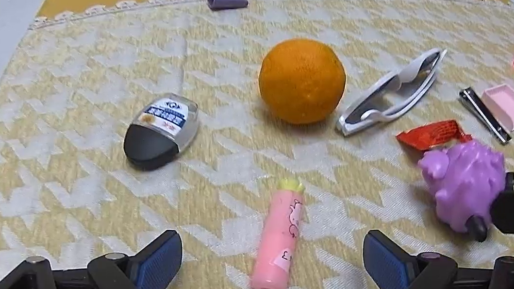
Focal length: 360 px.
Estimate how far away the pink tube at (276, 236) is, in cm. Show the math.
Real span ≈ 1.7 cm
Endpoints: (261, 233), (297, 240)
Span in pixels = √((297 − 261)² + (240 − 233)²) = 37 px
Depth = focal length × real span / span in pixels = 360 × 1.7 / 37 = 16.5 cm
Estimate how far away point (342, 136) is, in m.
0.237
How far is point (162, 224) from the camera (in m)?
0.184
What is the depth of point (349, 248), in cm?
18.4
